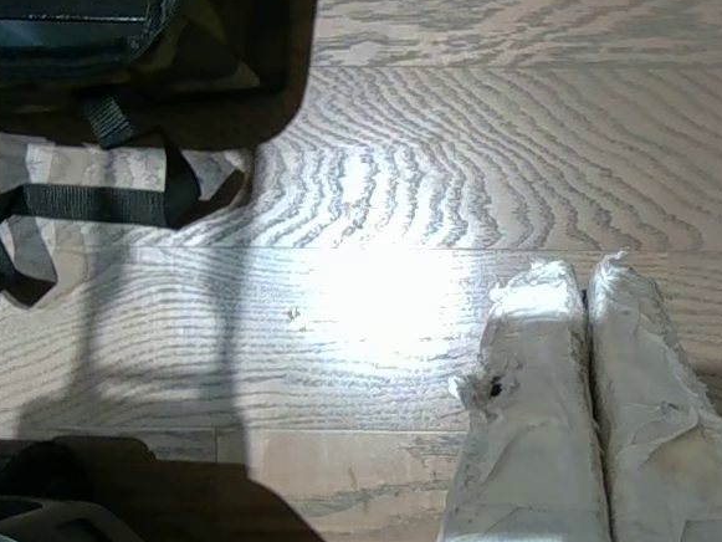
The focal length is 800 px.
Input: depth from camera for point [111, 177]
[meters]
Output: 0.644
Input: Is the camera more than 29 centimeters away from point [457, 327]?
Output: yes
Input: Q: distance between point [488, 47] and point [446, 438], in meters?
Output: 0.290
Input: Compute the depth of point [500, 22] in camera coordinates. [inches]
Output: 23.6
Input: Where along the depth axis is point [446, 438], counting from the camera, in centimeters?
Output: 58.2
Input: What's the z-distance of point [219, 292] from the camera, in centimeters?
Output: 62.4
